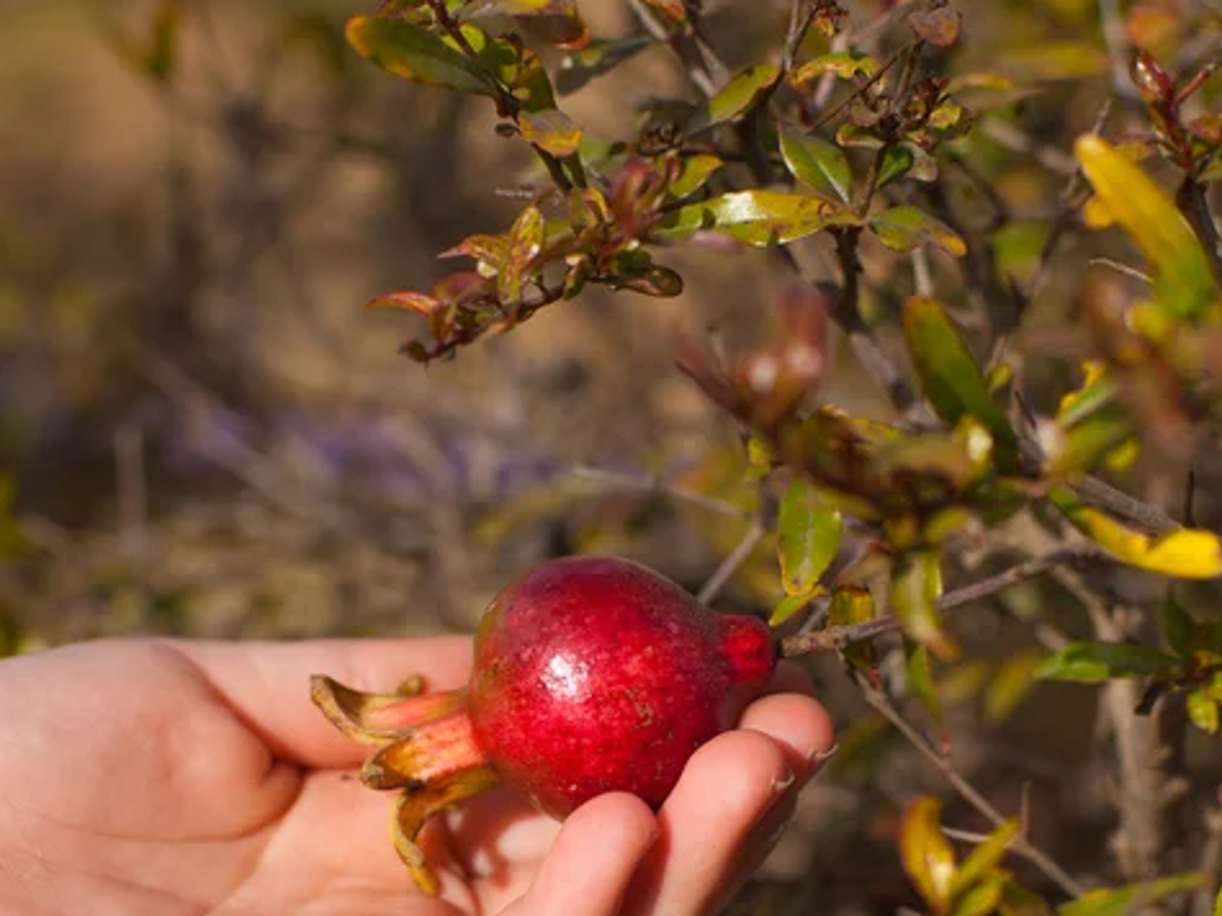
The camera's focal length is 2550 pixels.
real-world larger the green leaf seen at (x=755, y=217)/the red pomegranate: The red pomegranate.
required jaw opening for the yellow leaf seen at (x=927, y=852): 0.8 cm.
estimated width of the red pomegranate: 3.6 cm.
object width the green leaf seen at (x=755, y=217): 0.8 cm.
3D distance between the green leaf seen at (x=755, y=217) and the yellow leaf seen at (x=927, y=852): 10.7 cm.
